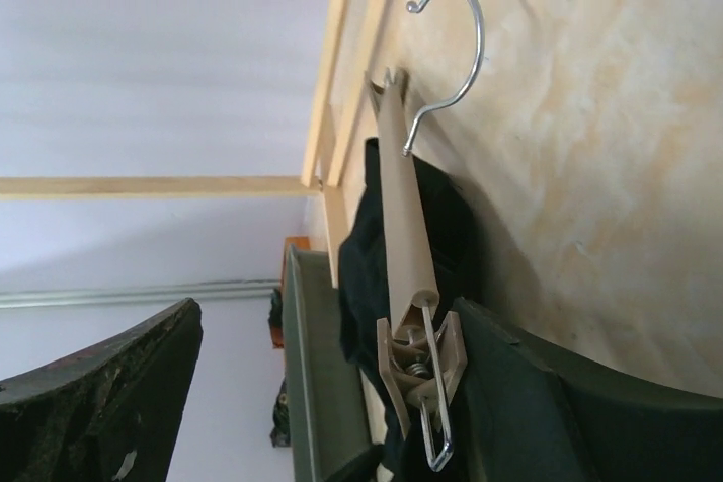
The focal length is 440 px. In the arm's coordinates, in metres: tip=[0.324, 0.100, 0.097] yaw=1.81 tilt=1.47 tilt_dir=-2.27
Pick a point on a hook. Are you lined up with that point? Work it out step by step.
Hook: at (430, 108)
Where the gripper would land if lowered vertically: (406, 305)
Offset right in the image ≈ -0.090 m (measured parallel to the ground, though from here the point appears right of the landing spot)
Offset up in the image ≈ 0.108 m
Image right, in the arm's axes = (cos(yaw), sin(yaw)) = (cos(1.81), sin(1.81)) = (-0.237, 0.972)
Image up, in the arm's axes = (-sin(yaw), cos(yaw)) = (-0.972, -0.237)
Move = offset right × image right + offset up × image up = -0.090 × (-0.237, 0.972) + 0.108 × (-0.972, -0.237) = (-0.084, -0.113) m
Goal = tip + move = (0.324, 0.100) + (-0.084, -0.113) = (0.240, -0.013) m
Length of the move = √((-0.084)² + (-0.113)²) = 0.141 m
Lined up (within 0.02 m)? 0.141 ≥ 0.02, so no
